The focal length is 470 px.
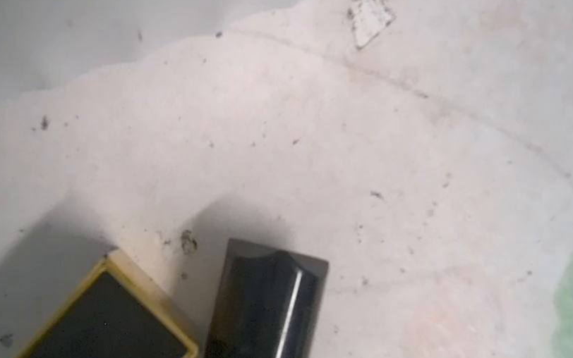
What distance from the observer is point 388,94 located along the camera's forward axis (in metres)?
0.110

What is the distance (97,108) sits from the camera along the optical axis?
0.311 ft

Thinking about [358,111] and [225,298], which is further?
[358,111]

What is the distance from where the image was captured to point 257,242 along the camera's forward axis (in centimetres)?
10.1

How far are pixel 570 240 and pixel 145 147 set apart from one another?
0.098m

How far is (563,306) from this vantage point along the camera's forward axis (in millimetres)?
118

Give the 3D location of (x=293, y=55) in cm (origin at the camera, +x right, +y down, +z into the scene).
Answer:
(0.0, -2.3, 10.6)

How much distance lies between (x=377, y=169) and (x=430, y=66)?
23 mm

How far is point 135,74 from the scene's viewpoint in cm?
9.7

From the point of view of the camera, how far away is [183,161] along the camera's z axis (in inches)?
3.88

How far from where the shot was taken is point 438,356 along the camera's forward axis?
11.0cm

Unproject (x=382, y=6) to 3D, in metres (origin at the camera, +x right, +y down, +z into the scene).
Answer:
(0.019, -0.033, 0.111)

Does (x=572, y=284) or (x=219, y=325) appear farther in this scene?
(x=572, y=284)

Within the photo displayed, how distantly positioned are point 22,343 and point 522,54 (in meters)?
0.122

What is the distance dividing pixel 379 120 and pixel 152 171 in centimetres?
5.0

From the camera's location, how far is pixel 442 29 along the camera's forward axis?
114 mm

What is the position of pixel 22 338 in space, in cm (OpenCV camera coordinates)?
(-5.5, 3.1, 8.8)

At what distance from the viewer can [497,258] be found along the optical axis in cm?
11.5

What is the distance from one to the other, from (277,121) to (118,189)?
0.036m

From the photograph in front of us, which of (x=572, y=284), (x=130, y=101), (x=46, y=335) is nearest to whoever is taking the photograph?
(x=46, y=335)

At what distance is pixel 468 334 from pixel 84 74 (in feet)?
0.326

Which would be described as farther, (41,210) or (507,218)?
(507,218)

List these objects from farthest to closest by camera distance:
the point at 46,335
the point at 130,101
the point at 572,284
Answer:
the point at 572,284
the point at 130,101
the point at 46,335
